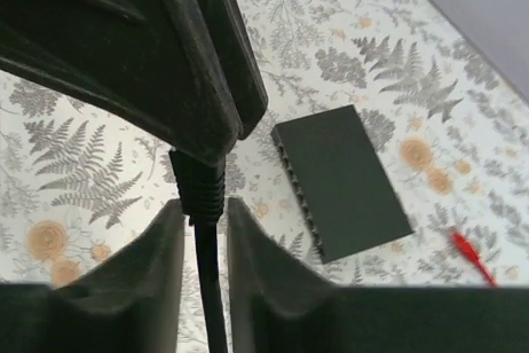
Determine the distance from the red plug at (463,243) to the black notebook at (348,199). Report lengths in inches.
They're about 5.3 in apart.
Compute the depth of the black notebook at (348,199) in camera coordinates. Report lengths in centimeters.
Roughly 47.7 cm from the viewpoint.
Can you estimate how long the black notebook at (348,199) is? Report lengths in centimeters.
Probably 15.6 cm.
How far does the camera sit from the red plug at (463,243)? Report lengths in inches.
Around 19.0 in.
